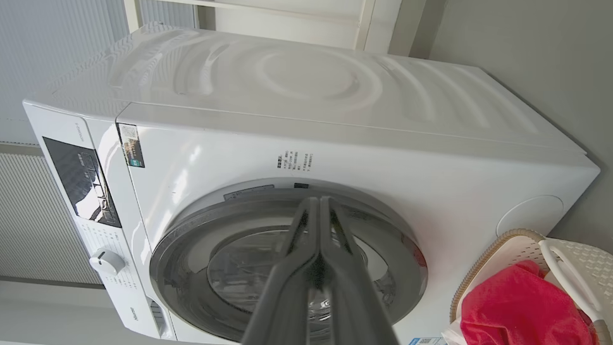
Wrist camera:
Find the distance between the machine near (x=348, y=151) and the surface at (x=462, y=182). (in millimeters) 185 millimeters
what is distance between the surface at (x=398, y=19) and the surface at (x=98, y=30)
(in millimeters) 1245 millimeters
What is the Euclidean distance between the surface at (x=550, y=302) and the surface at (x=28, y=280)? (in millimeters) 2837 millimeters
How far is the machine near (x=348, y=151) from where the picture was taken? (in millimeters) 430 millimeters
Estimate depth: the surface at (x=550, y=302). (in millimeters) 426 millimeters
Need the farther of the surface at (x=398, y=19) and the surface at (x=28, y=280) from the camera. the surface at (x=28, y=280)
